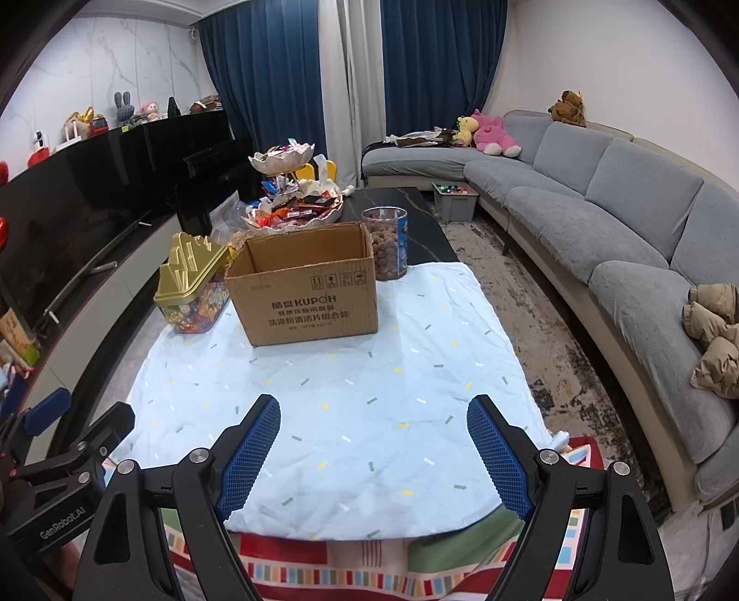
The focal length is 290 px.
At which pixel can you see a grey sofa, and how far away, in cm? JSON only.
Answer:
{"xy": [601, 222], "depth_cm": 86.9}

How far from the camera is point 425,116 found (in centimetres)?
222.5

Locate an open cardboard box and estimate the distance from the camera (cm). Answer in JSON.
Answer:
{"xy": [307, 296], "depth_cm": 42.9}

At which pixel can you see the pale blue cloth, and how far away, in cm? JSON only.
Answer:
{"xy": [333, 393], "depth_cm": 41.2}

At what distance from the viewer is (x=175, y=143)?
146.4cm

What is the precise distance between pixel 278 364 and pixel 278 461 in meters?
0.17

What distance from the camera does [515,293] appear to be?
1209 mm

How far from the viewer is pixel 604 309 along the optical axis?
68.3 centimetres

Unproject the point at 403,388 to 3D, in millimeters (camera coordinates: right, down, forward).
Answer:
(44, 103, 410)

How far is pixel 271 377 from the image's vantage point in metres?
0.44

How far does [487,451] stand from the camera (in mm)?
93

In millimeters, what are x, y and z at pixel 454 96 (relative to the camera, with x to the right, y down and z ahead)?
(781, -2147, 2059)

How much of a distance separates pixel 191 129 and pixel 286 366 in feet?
8.00

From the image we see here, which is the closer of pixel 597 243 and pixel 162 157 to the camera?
pixel 597 243

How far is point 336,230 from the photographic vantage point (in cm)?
51.4

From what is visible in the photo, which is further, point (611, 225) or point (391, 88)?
point (391, 88)

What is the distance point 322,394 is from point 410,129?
2.77 meters

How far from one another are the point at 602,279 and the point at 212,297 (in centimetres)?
108.2

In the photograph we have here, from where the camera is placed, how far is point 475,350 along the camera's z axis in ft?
1.49

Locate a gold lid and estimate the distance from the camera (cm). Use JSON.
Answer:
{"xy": [194, 287], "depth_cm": 48.3}

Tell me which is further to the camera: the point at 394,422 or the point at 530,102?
the point at 530,102
